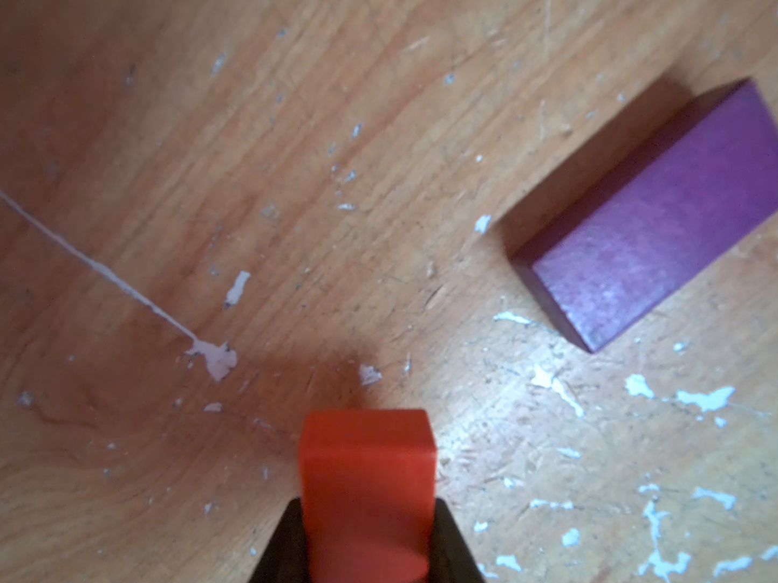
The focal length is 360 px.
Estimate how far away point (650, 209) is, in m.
0.083
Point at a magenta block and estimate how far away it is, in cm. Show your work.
Location: (702, 182)
Endpoints: (621, 163), (705, 266)
Size in the image = √((705 − 621)² + (266 − 163)²) = 133 px
Real size ≈ 3.0 cm
Depth = focal length × real size ÷ size in the image = 360 × 3.0 ÷ 133 = 8.1 cm
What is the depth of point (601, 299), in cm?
8.7
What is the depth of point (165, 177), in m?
0.093
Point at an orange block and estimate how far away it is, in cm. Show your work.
Location: (367, 454)
Endpoints: (305, 528), (431, 528)
Size in the image = 431 − 305 = 126 px
Real size ≈ 2.8 cm
Depth = focal length × real size ÷ size in the image = 360 × 2.8 ÷ 126 = 8.0 cm
